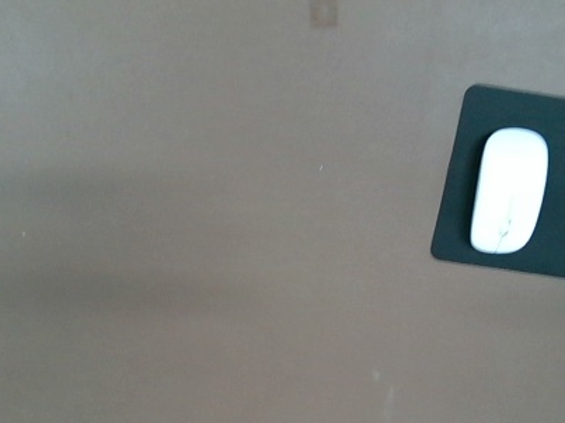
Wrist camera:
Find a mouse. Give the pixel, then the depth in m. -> (508, 191), 0.481 m
